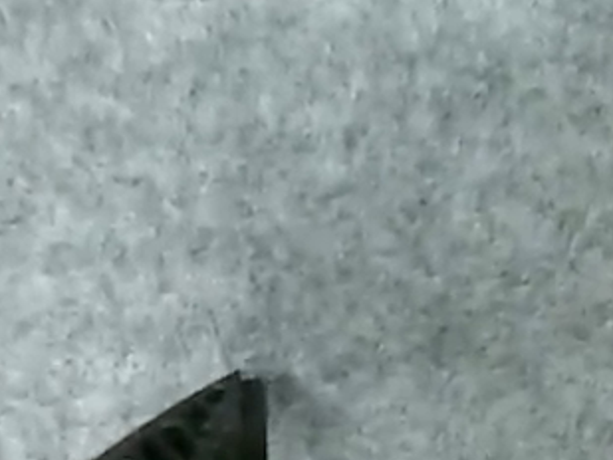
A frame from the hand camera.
Tell me the distance from the viewpoint to the surface at (403, 177).
Roughly 118 mm.
How far back from the lens is the surface at (270, 248)?
About 119 mm.
Depth reading at the surface at (584, 363)?
Around 125 mm.
What depth does the camera see the surface at (415, 326) at?
Depth: 122 mm.
what depth is the surface at (568, 46) at
116 mm.
